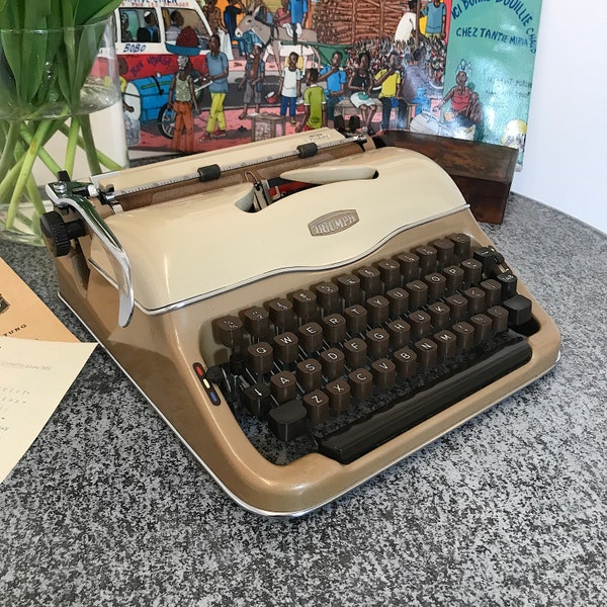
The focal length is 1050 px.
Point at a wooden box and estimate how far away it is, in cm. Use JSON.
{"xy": [468, 169], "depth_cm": 100.7}
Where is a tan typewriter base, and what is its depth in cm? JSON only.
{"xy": [219, 427], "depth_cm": 69.0}
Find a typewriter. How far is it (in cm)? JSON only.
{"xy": [296, 307], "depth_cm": 75.8}
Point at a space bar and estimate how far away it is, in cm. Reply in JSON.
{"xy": [421, 405], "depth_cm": 72.8}
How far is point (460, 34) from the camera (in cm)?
105.5
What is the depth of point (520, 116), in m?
1.062
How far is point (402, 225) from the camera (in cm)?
83.9
